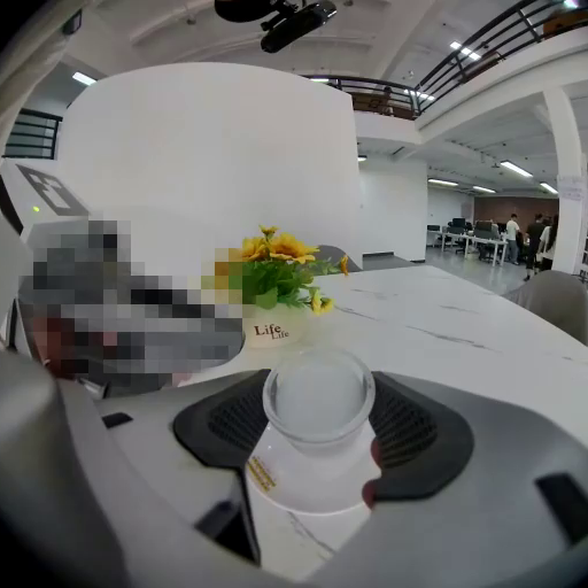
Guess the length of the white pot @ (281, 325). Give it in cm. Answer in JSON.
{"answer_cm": 9.6}
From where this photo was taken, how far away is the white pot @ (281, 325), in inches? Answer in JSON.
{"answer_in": 10.1}
